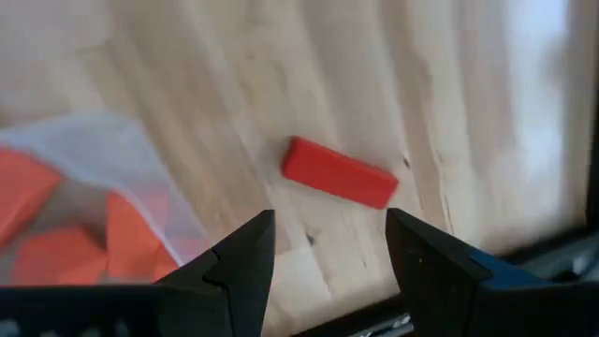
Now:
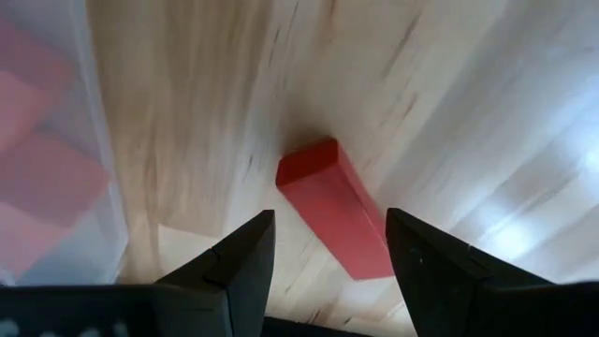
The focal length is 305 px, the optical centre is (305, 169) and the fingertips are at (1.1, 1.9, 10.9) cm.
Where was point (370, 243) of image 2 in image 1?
[370, 180]
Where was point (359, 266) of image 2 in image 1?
[373, 195]
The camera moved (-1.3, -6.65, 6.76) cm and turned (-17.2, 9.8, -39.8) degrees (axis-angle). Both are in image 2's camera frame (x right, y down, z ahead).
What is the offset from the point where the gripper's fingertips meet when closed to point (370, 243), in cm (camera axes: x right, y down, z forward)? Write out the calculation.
Same point in image 1: (370, 180)
Lens distortion: small
Corrected for the turn = (370, 180) rotated by (17.2, -9.8, 39.8) degrees = (330, 117)
Shift in y = 117 − 243 = -126 px
Pixels from centre = 117 − 169 = -52 px
Depth = (focal length × move down − pixels from centre × move ahead) ÷ shift = (305 × (-6.65) − (-52) × 6.76) ÷ (-126) = (-2028.25 − (-351.52)) ÷ (-126) = -1676.73 ÷ (-126) = 13.3 cm
Right of the camera = (x − centre x) × depth ÷ focal length = (370 − 305) × 13.3 ÷ 305 = 2.8 cm
Down from the camera = (y − centre y) × depth ÷ focal length = (243 − 169) × 13.3 ÷ 305 = 3.2 cm
From the fingertips = (right, down, depth) − fingertips = (2.8, 3.2, 13.3) − (1.1, 1.9, 10.9) = (1.7, 1.3, 2.4) cm
Between the fingers? no
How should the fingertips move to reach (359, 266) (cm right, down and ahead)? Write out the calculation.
Same point in image 1: (373, 195)
Lens distortion: small
Corrected for the turn = (373, 195) rotated by (17.2, -9.8, 39.8) degrees = (322, 130)
Shift in y = 130 − 266 = -136 px
Pixels from centre = 130 − 169 = -39 px
Depth = (focal length × move down − pixels from centre × move ahead) ÷ shift = (305 × (-6.65) − (-39) × 6.76) ÷ (-136) = (-2028.25 − (-263.64)) ÷ (-136) = -1764.61 ÷ (-136) = 13.0 cm
Right of the camera = (x − centre x) × depth ÷ focal length = (359 − 305) × 13.0 ÷ 305 = 2.3 cm
Down from the camera = (y − centre y) × depth ÷ focal length = (266 − 169) × 13.0 ÷ 305 = 4.1 cm
From the fingertips = (right, down, depth) − fingertips = (2.3, 4.1, 13.0) − (1.1, 1.9, 10.9) = (1.2, 2.2, 2.1) cm
Between the fingers? no
